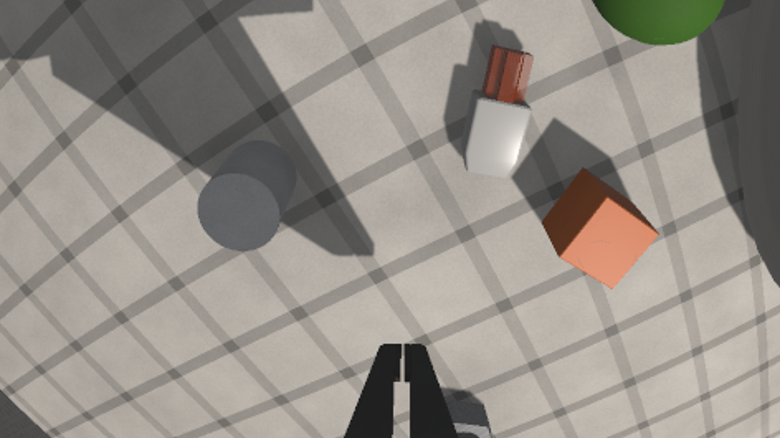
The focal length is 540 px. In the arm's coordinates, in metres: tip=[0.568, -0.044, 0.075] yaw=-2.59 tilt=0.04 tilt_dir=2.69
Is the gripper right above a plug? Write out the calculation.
Plug: pixel (498, 114)
Going straight down, the gripper lands at: (401, 296)
Error right in the image ≈ 0.027 m
Error up in the image ≈ 0.073 m
Image right, in the arm's axes = (cos(yaw), sin(yaw)) = (cos(-2.59), sin(-2.59)) = (-0.852, -0.524)
Image up, in the arm's axes = (-sin(yaw), cos(yaw)) = (0.524, -0.852)
Move = error right · image right + error up · image up = 0.027 · (-0.852, -0.524) + 0.073 · (0.524, -0.852) = (0.015, -0.076) m
New position = tip + move = (0.568, -0.044) + (0.015, -0.076) = (0.583, -0.120) m
Length of the move = √(0.015² + (-0.076)²) = 0.077 m
Lined up (within 0.02 m)? 0.077 ≥ 0.02, so no
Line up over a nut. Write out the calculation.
Nut: pixel (471, 422)
Going straight down, the gripper lands at: (401, 296)
Error right in the image ≈ 0.030 m
Error up in the image ≈ -0.055 m
Image right, in the arm's axes = (cos(yaw), sin(yaw)) = (cos(-2.59), sin(-2.59)) = (-0.852, -0.524)
Image up, in the arm's axes = (-sin(yaw), cos(yaw)) = (0.524, -0.852)
Move = error right · image right + error up · image up = 0.030 · (-0.852, -0.524) + (-0.055) · (0.524, -0.852) = (-0.054, 0.031) m
New position = tip + move = (0.568, -0.044) + (-0.054, 0.031) = (0.514, -0.013) m
Length of the move = √((-0.054)² + 0.031²) = 0.062 m
Already lined up (within 0.02 m)? 0.062 ≥ 0.02, so no
